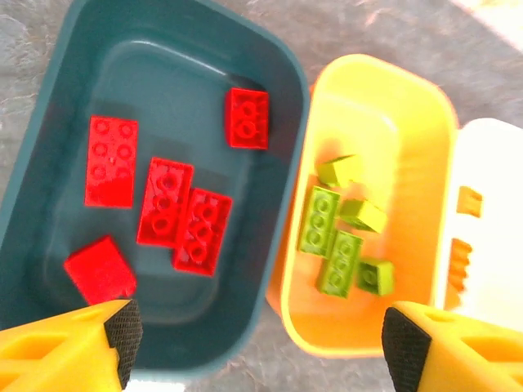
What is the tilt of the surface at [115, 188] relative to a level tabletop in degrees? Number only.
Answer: 4
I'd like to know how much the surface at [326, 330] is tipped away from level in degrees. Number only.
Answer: 86
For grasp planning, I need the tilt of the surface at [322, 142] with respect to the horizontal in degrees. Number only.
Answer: 0
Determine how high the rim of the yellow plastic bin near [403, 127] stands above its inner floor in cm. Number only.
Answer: 6.2
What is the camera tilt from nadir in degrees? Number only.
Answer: 24
